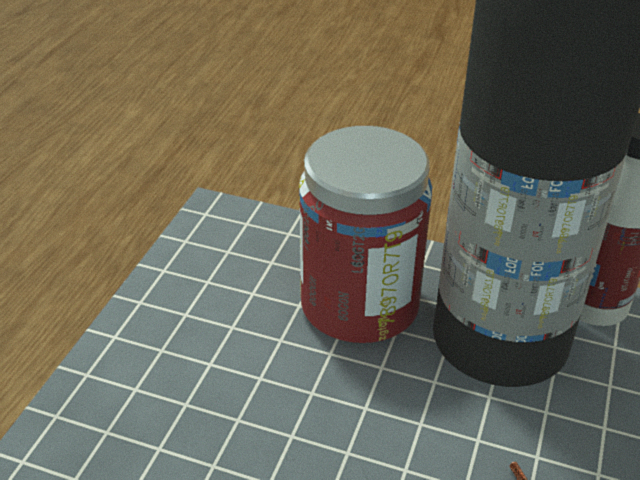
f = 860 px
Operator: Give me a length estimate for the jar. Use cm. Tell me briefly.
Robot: It comes to about 13.4 centimeters.
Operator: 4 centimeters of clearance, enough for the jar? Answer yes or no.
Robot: No
